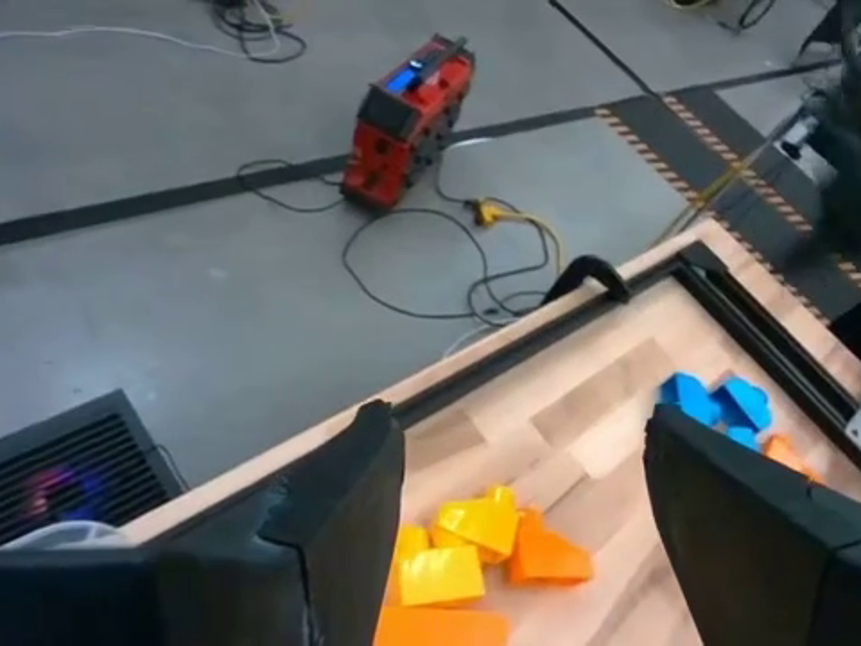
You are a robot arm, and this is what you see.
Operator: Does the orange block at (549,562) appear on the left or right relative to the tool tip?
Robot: right
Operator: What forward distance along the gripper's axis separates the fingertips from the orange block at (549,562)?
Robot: 275 mm
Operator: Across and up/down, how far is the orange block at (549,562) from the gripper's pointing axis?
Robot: 50 mm to the right and 278 mm down
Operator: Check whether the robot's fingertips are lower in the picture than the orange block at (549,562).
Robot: no
